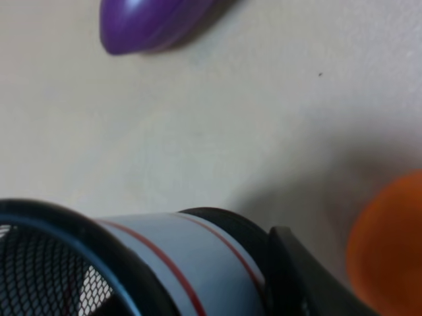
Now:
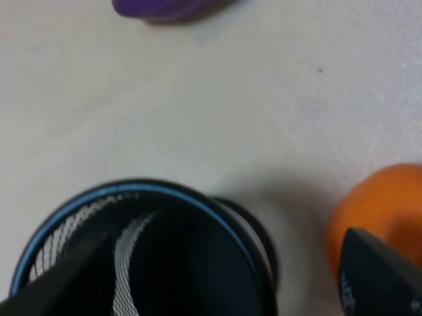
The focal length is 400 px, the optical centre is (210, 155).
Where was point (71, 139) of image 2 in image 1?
[91, 180]
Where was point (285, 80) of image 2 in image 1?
[286, 93]
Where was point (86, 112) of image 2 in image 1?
[100, 152]
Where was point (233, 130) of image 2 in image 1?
[241, 152]
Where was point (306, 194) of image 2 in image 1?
[324, 209]
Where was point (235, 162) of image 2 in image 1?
[248, 184]
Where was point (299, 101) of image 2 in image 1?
[304, 112]
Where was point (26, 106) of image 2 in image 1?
[46, 154]
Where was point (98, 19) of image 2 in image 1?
[96, 59]
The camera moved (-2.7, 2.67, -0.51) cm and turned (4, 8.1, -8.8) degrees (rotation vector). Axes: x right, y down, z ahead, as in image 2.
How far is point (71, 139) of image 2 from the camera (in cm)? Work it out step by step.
Match in image 1: (91, 180)
Lens distortion: small
With the camera's turn undone = (91, 180) rotated by (-4, -8.1, 8.8) degrees = (21, 186)
Disparity in x = 21 - 71 = -50 px
Pixels from centre = 21 - 210 = -189 px
Depth = (focal length * move right - pixels from centre * move ahead) / disparity = (400 * (-2.7) - (-189) * (-0.51)) / (-50) = (-1080 - 96.39) / (-50) = -1176.39 / (-50) = 23.5 cm
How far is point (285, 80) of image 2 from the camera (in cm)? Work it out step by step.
Match in image 1: (286, 93)
Lens distortion: small
With the camera's turn undone = (286, 93) rotated by (-4, -8.1, 8.8) degrees = (235, 130)
Disparity in x = 235 - 285 = -50 px
Pixels from centre = 235 - 210 = 25 px
Depth = (focal length * move right - pixels from centre * move ahead) / disparity = (400 * (-2.7) - 25 * (-0.51)) / (-50) = (-1080 - (-12.75)) / (-50) = -1067.25 / (-50) = 21.3 cm
